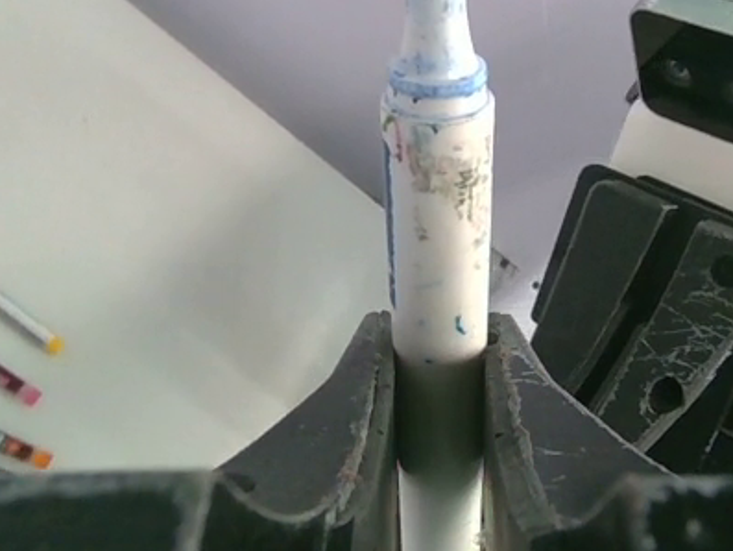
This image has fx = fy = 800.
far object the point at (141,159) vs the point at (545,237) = The point at (545,237)
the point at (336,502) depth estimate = 2.6 inches
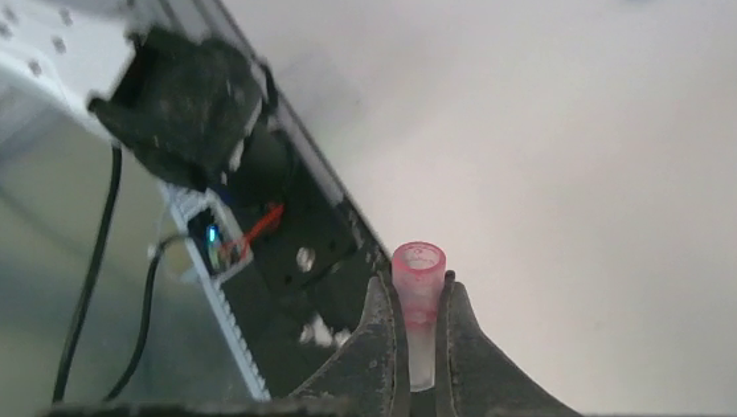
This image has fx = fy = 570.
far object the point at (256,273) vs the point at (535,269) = The point at (256,273)
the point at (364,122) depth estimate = 18.2 inches
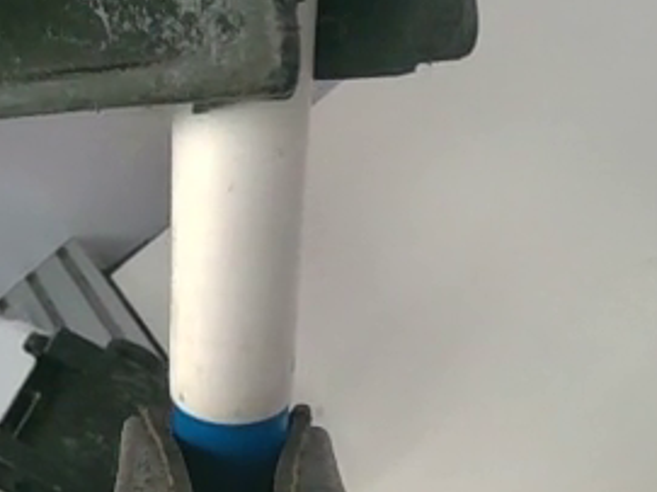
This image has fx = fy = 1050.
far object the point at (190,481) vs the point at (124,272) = The point at (124,272)
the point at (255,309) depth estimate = 4.7 inches
